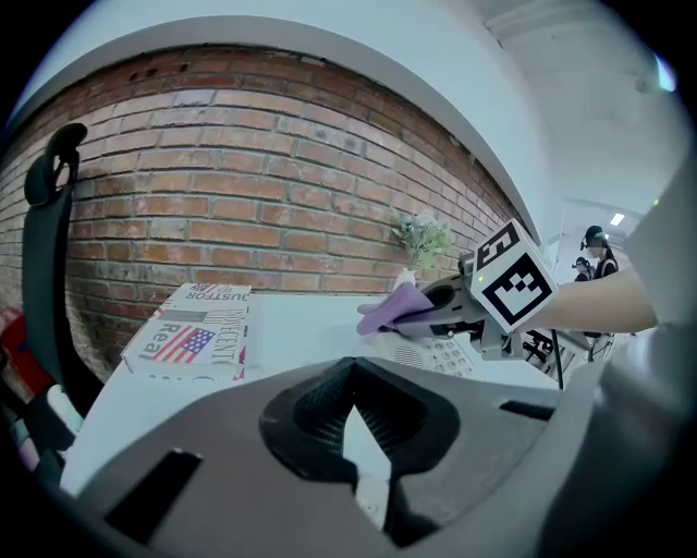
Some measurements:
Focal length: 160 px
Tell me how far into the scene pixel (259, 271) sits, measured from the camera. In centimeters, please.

40.4 cm.

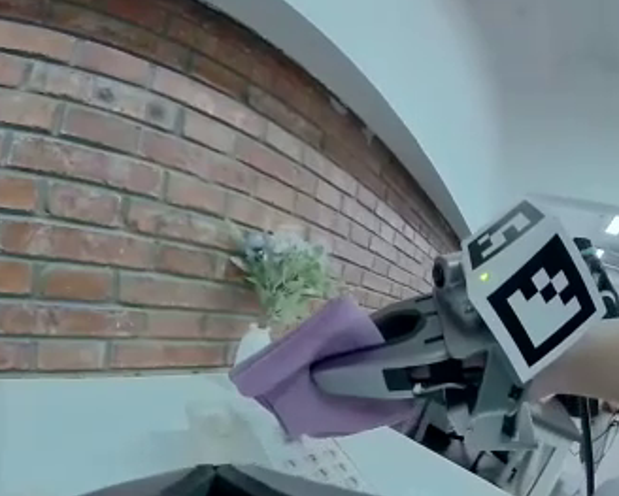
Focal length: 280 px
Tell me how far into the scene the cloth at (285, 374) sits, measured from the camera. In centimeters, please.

20.9 cm.

